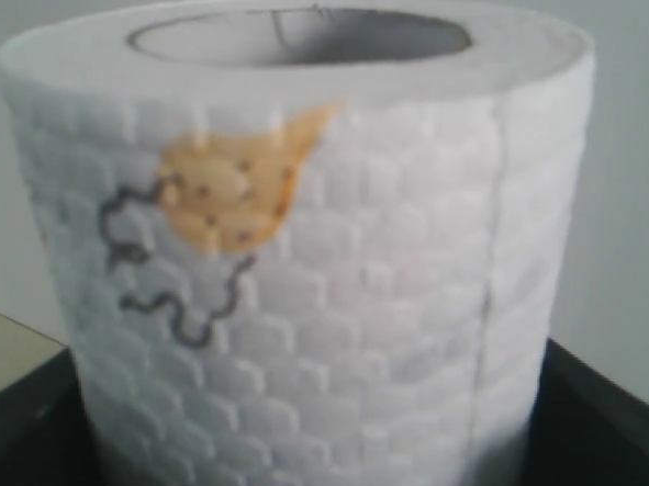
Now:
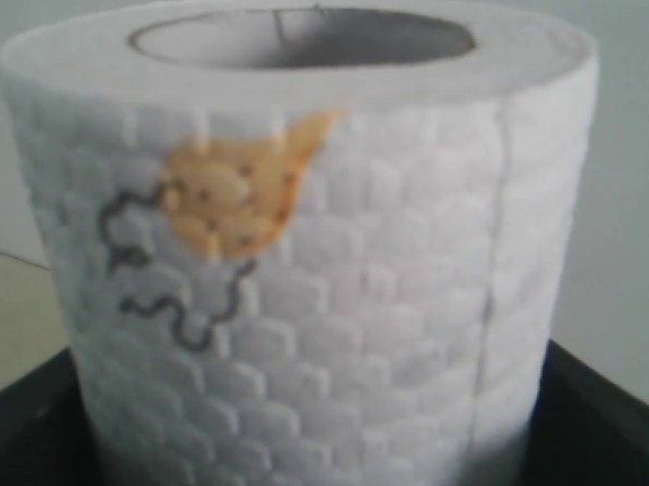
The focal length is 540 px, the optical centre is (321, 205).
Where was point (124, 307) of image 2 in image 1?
moved
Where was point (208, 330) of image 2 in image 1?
moved
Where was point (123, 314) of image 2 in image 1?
moved
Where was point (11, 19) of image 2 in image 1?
hidden
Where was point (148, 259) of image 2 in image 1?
moved
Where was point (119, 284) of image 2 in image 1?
moved
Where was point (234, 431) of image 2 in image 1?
moved
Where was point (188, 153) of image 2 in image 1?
moved
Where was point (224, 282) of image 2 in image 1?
moved
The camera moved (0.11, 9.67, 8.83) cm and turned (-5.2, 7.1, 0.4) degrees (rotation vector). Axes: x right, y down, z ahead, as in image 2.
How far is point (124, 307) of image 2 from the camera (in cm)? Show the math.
Same point in image 1: it moved, so can't triangulate
Depth by eye ≈ 6.1 cm
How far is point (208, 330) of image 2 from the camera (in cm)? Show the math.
Same point in image 1: it moved, so can't triangulate
Depth by eye ≈ 5.9 cm
